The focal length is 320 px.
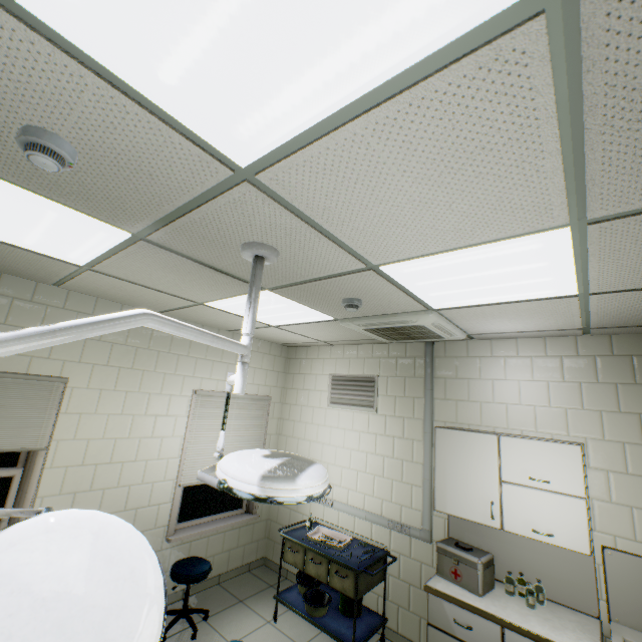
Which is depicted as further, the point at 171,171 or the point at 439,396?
the point at 439,396

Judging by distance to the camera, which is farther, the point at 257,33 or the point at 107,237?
the point at 107,237

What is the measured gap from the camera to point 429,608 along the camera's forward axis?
2.85 metres

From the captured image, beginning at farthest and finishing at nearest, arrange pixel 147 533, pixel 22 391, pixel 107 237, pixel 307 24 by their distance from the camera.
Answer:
pixel 147 533
pixel 22 391
pixel 107 237
pixel 307 24

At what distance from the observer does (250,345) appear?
70.1 inches

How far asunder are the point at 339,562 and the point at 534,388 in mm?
2638

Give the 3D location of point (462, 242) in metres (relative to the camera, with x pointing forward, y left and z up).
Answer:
(1.61, -0.71, 0.39)

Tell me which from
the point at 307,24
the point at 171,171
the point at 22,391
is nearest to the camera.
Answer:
the point at 307,24

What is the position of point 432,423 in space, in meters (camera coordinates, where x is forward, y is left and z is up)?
(3.77, -1.31, -1.21)

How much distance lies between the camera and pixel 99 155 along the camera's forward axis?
1235mm

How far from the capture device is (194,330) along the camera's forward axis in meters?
1.36

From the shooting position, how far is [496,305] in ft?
8.13

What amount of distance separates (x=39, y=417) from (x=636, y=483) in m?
5.23

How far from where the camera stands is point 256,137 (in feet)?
3.53

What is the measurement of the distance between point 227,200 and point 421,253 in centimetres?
104

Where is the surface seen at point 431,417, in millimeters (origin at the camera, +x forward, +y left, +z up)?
(3760, -1298, -1134)

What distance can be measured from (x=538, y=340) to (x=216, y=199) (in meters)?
3.38

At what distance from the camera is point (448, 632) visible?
2.72 metres

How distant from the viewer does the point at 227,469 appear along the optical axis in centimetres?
159

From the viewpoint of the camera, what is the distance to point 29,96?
1.00m

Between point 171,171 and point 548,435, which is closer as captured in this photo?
point 171,171

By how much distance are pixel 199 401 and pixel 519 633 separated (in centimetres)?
378

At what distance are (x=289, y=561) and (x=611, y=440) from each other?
3464mm
